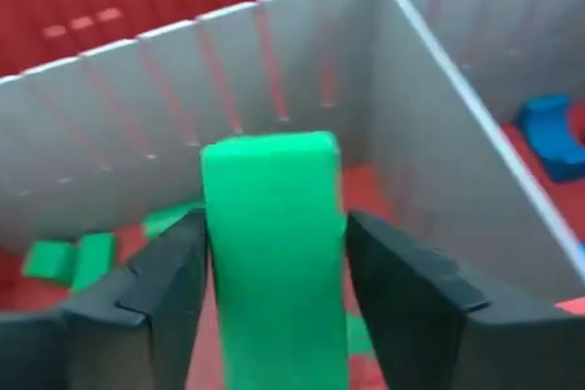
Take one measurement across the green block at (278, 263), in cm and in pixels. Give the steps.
True size ≈ 3.0 cm
Edges: (215, 269), (341, 258)
Apparent size = sqrt((341 - 215)^2 + (269 - 258)^2) = 126 px
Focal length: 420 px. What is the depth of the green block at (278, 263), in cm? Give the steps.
Depth = focal length * true size / apparent size = 420 * 3.0 / 126 = 10.0 cm
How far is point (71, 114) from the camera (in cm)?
24.1
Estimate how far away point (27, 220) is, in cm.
32.6
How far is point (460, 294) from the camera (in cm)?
6.3
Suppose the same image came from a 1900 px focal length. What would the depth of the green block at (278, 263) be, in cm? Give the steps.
Depth = focal length * true size / apparent size = 1900 * 3.0 / 126 = 45.2 cm
